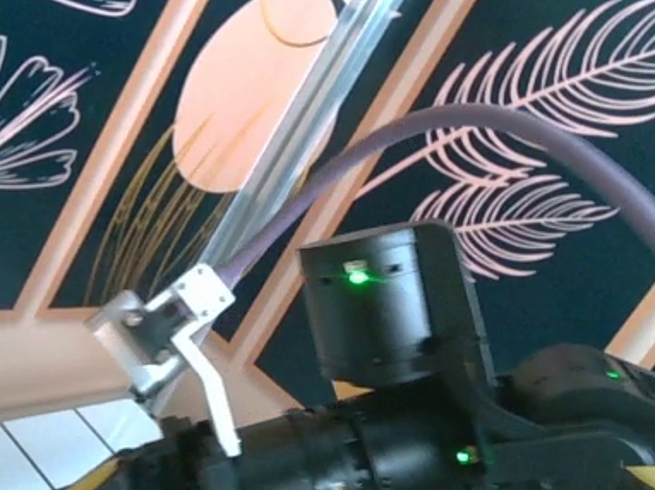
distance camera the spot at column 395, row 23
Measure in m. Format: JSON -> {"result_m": 0.794}
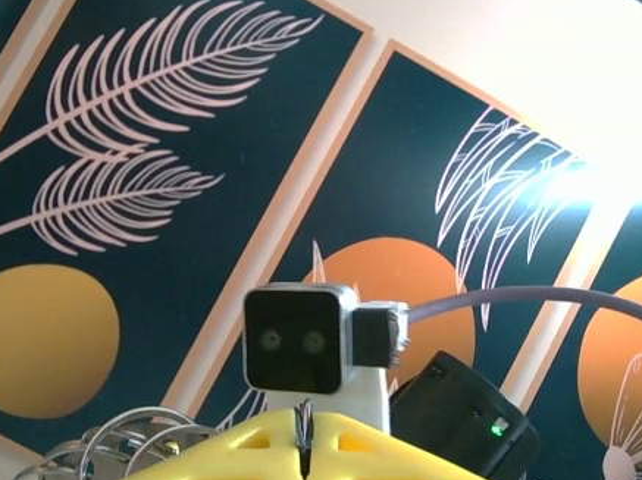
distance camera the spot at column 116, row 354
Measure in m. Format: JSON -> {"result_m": 0.658}
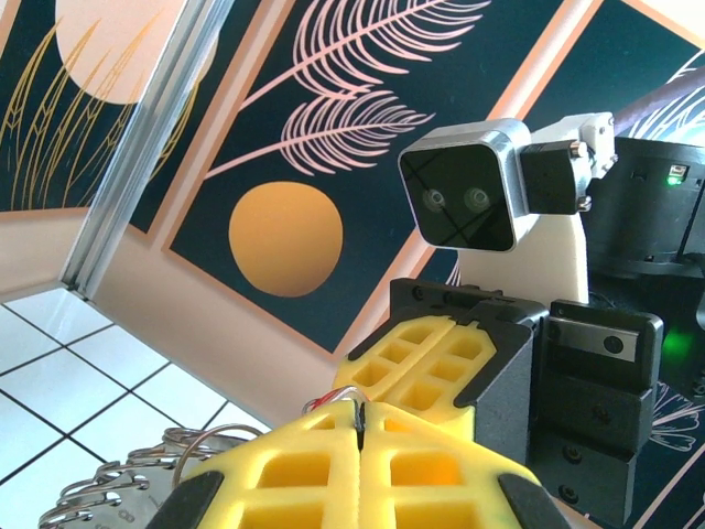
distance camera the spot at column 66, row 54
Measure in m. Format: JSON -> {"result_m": 0.470}
